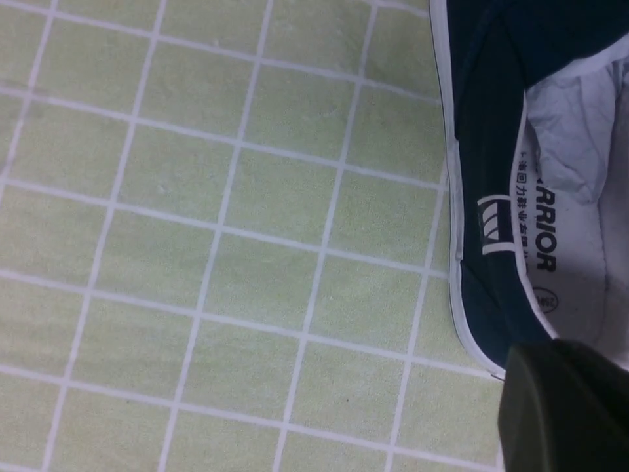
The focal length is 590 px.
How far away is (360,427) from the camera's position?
10.51 inches

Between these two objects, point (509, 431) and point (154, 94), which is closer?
point (509, 431)

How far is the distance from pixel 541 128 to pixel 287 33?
129 millimetres

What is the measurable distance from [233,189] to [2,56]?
12.7 cm

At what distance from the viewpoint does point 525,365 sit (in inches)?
4.13

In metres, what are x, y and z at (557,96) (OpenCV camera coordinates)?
(0.104, -0.059, 0.254)

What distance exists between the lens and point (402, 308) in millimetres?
276

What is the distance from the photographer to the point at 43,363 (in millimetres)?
266

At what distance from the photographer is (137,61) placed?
288 millimetres

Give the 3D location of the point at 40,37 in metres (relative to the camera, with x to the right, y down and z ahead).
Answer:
(-0.131, -0.096, 0.288)

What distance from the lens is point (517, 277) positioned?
0.207 metres

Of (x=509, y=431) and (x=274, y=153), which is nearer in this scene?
(x=509, y=431)

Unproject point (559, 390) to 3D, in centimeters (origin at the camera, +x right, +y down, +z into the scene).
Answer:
(4.0, 2.5, 9.7)

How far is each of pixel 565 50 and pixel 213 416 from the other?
0.209 metres

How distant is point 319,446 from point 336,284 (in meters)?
0.073

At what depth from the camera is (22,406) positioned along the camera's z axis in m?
0.263

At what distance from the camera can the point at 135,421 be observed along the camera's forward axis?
0.865ft

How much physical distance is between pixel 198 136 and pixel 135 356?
0.106 meters

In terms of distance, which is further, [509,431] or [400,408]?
[400,408]

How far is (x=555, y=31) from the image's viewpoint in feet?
0.734

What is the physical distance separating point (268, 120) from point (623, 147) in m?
0.157
